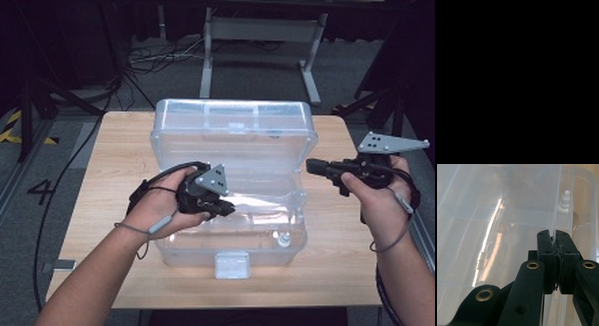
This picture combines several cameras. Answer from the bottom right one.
Say the depth of the point at x=583, y=302.
a. 0.8 inches
b. 1.5 inches
c. 2.7 inches
d. 5.2 inches
c. 2.7 inches
Depth of the point at x=504, y=278 from the viewer?
a. 9.2 inches
b. 4.4 inches
a. 9.2 inches
Tell me the distance from the viewpoint to the point at x=560, y=241.
a. 3.6 inches
b. 2.2 inches
a. 3.6 inches
distance the point at x=560, y=241 and the point at x=576, y=264
a. 0.8 inches
b. 0.4 inches
a. 0.8 inches
Given the point at x=562, y=244 and the point at x=497, y=232, return the one closer to the camera.
a. the point at x=497, y=232
b. the point at x=562, y=244
b. the point at x=562, y=244
How much distance separates the camera from the point at x=576, y=264?
a. 6.4 inches
b. 27.4 inches
c. 13.2 inches
d. 3.1 inches
d. 3.1 inches
what depth is the point at x=539, y=252 at
a. 5.7 inches
b. 3.3 inches
c. 9.9 inches
d. 1.9 inches
b. 3.3 inches
